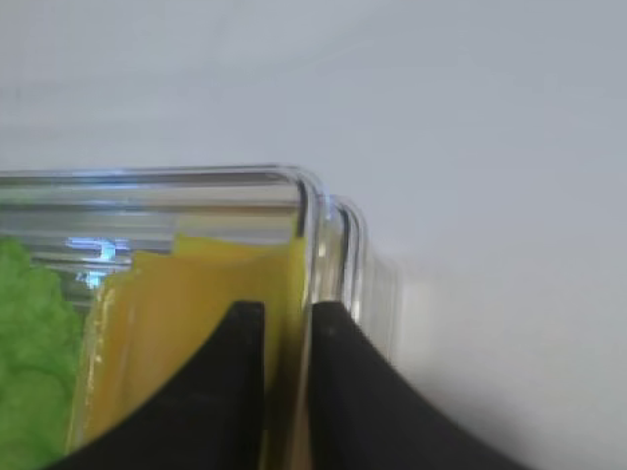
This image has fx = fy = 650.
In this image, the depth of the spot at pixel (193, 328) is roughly 17 cm.
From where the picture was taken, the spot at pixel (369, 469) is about 6 cm away.
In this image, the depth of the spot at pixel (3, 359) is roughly 21 cm.
